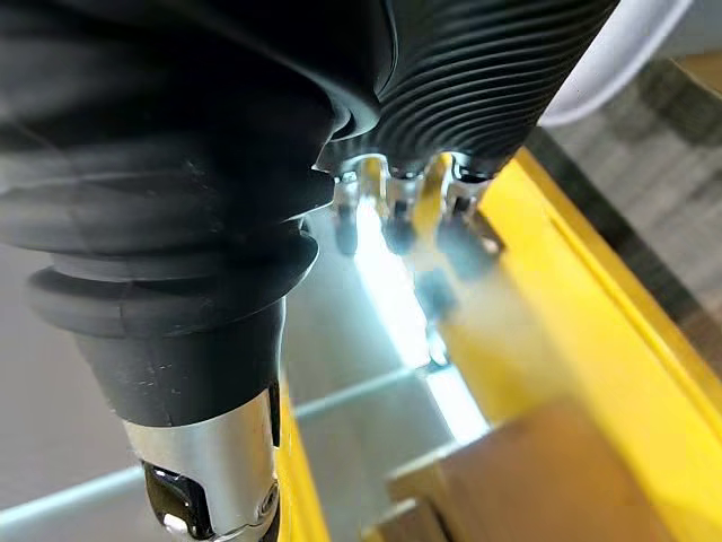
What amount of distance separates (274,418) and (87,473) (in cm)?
109.2

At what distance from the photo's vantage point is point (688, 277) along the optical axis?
1.806 ft

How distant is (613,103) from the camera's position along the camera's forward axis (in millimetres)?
581

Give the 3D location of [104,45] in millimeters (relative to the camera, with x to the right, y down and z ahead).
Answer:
(-28, -27, 38)

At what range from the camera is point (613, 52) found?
185 mm

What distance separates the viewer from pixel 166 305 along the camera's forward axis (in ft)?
0.192

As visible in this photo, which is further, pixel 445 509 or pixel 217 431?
pixel 445 509

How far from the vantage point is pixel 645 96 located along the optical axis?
0.538 metres

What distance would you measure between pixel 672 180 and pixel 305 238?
708 millimetres

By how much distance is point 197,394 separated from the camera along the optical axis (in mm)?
73

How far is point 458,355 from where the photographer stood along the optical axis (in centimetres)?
83.8

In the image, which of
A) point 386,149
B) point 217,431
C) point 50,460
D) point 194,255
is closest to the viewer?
point 194,255

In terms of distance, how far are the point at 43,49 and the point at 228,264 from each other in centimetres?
3.5

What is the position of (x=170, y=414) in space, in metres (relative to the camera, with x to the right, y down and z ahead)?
(-0.039, 0.028, 0.074)

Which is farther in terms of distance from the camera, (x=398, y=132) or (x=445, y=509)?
(x=445, y=509)

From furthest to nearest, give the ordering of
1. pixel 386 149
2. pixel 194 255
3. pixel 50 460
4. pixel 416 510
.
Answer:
pixel 50 460
pixel 416 510
pixel 386 149
pixel 194 255

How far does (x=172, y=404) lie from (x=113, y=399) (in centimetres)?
1.3

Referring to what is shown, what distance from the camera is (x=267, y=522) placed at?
4.42 inches

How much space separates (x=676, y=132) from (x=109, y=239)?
2.424ft

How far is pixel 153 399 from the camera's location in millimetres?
71

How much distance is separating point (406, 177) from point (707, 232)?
2.103ft

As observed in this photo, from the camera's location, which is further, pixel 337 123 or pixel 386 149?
pixel 386 149

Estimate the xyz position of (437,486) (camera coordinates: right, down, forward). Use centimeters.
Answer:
(11.8, 28.6, 49.1)
